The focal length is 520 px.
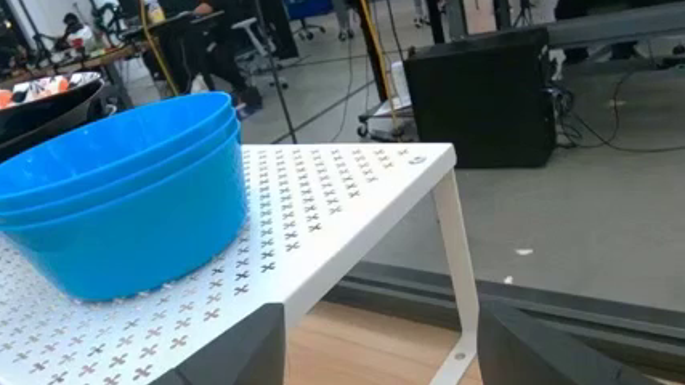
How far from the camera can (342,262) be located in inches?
8.56

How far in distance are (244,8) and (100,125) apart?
4.69 metres

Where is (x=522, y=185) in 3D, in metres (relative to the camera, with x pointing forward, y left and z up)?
(2.495, -0.853, 0.030)

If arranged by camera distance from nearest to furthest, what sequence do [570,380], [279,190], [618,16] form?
[570,380]
[279,190]
[618,16]

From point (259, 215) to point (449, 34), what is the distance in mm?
2988

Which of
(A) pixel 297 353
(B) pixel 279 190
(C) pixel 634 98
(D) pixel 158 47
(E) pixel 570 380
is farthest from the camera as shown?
(D) pixel 158 47

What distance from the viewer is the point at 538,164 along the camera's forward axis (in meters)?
2.62

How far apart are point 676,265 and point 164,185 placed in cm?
191.9

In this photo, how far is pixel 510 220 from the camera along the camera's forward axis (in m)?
2.24

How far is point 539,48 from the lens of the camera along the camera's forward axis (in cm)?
241.4

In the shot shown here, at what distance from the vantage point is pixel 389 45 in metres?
4.94

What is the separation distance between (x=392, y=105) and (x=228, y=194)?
3287mm

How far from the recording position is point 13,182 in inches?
9.52

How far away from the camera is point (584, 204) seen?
218.5 cm

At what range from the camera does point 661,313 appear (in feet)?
1.03

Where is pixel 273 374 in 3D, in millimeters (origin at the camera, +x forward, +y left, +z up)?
(89, 12, -32)

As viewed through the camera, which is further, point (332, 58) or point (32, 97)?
point (332, 58)

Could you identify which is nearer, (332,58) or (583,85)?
(583,85)

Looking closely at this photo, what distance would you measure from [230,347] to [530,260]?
2.01 metres

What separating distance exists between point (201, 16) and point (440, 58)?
8.900 ft

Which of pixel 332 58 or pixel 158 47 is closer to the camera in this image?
pixel 158 47

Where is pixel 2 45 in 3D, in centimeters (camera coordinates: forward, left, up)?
(508.9, 329.7, 141.6)

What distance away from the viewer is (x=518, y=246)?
2.05 meters
